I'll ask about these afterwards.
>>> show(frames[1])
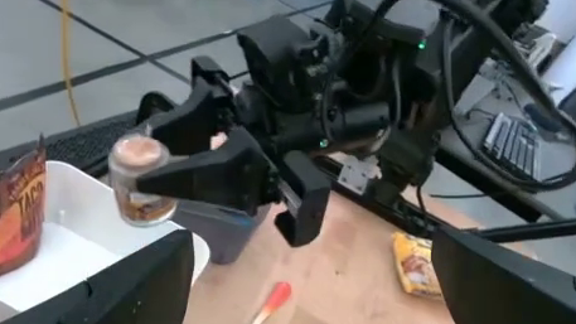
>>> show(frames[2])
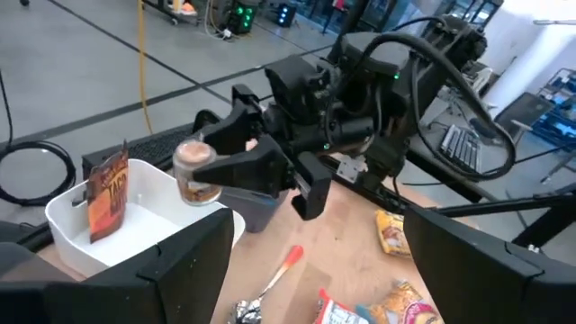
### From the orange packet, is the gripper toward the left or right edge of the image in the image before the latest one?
right

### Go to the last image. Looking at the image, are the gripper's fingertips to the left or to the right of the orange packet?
right

